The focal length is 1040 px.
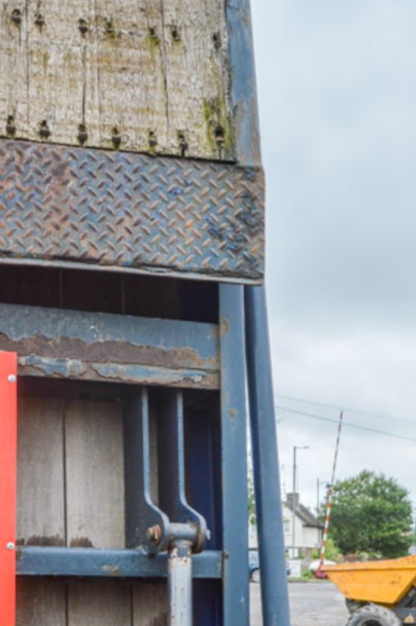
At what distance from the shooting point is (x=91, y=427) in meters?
2.44

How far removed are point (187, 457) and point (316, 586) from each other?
36.6 m

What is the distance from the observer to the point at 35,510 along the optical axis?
230 centimetres

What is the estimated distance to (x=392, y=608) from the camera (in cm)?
1299

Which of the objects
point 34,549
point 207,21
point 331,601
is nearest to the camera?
point 34,549

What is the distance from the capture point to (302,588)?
36.8 metres

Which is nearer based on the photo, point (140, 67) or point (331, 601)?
point (140, 67)

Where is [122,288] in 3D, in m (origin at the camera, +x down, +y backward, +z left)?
(-0.06, -2.51, 0.21)

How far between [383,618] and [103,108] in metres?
11.4

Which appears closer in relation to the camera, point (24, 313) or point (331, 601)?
point (24, 313)

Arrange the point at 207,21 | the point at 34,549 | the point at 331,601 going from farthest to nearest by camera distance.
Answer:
the point at 331,601, the point at 207,21, the point at 34,549

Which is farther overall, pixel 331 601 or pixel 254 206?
pixel 331 601

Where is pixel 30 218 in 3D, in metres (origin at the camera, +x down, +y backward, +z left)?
(-0.20, -2.24, 0.38)

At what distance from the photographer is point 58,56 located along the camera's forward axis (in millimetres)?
2416

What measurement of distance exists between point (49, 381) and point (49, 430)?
115 mm

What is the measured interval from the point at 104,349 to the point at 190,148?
0.51 meters

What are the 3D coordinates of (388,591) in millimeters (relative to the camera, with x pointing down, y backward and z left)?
(3448, -12899, -2240)

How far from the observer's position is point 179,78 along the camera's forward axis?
251cm

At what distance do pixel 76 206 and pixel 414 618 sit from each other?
11.8 m

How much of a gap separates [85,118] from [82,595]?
1.07m

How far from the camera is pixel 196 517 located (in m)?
2.18

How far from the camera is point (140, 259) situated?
2310mm

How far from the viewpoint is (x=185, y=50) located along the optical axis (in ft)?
8.33
